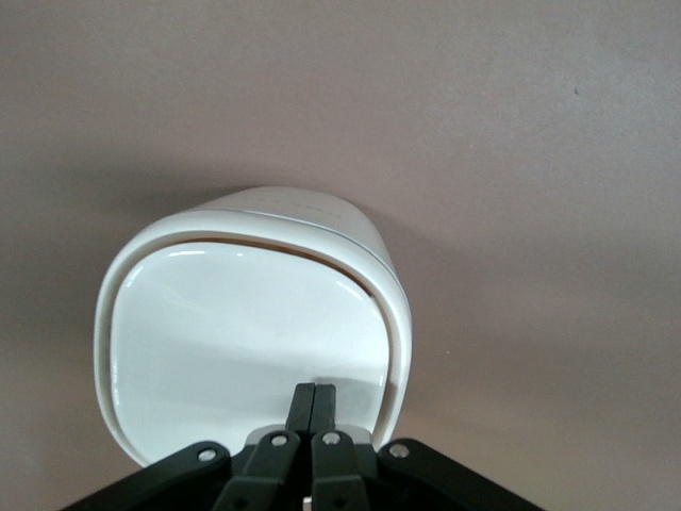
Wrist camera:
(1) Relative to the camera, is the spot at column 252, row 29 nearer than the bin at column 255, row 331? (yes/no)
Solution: No
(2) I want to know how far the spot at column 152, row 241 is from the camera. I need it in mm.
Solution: 150
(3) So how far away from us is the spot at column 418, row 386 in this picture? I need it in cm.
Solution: 32.0
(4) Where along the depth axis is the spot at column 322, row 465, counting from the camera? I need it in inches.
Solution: 3.8
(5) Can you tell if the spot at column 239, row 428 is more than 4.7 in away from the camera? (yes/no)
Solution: Yes
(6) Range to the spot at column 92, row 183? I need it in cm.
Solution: 28.2
